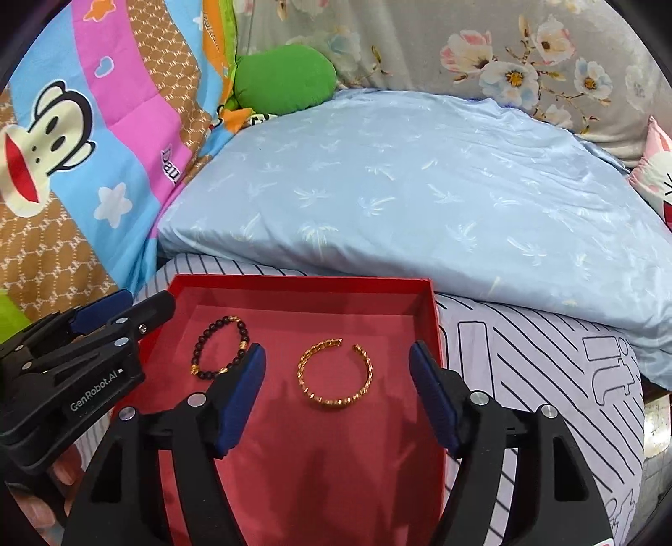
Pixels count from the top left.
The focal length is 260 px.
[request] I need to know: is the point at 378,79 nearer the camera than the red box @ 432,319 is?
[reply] no
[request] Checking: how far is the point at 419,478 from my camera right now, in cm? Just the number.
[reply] 13.6
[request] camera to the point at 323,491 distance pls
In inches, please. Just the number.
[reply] 5.4
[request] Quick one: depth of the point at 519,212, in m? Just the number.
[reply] 0.265
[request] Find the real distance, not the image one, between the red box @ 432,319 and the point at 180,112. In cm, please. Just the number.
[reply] 50.8
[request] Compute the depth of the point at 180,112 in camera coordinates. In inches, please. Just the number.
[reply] 13.0
